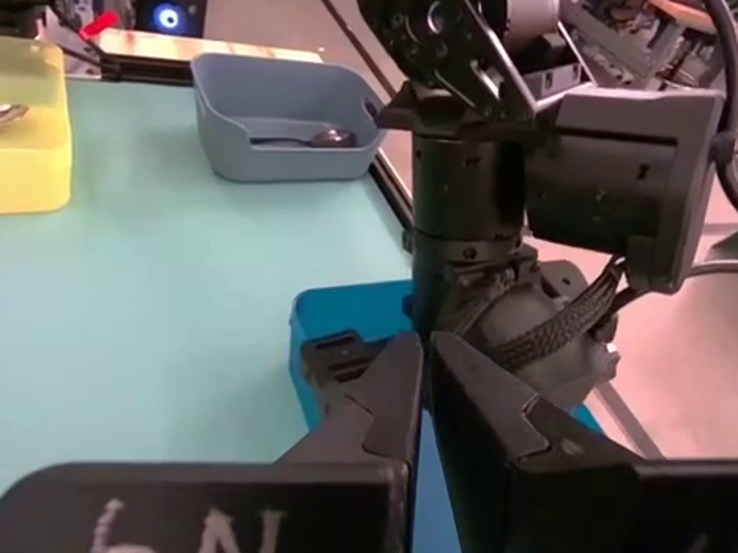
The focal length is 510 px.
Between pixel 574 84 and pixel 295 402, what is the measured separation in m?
0.277

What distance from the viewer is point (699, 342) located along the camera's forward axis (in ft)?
6.539

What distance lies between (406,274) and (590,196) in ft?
1.028

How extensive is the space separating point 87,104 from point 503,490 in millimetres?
636

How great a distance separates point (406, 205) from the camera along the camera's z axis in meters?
0.570

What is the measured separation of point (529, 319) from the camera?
23.7 cm

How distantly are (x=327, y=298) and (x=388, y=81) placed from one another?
2.812 m

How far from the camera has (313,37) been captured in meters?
3.045

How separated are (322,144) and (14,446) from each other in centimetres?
42.8

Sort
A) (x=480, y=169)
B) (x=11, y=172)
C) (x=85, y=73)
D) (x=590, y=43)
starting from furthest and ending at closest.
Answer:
(x=590, y=43) > (x=85, y=73) > (x=11, y=172) > (x=480, y=169)

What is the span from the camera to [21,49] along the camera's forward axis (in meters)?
0.508

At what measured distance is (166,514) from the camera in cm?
3.6

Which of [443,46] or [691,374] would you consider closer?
[443,46]

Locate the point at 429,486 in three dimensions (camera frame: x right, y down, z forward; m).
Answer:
(0.043, 0.147, 0.361)

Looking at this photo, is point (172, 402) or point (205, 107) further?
point (205, 107)

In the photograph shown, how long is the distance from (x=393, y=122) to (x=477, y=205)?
58mm

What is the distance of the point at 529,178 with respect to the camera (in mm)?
217

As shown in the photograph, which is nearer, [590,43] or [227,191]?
[227,191]

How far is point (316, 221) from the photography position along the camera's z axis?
53.1 cm

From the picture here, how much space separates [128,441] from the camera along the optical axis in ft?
1.078

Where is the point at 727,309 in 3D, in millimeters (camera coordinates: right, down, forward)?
(1595, 147, 2210)

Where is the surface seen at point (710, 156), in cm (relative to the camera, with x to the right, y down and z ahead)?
(13.0, -4.5, 18.8)

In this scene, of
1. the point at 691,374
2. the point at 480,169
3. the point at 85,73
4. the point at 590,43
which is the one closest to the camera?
the point at 480,169
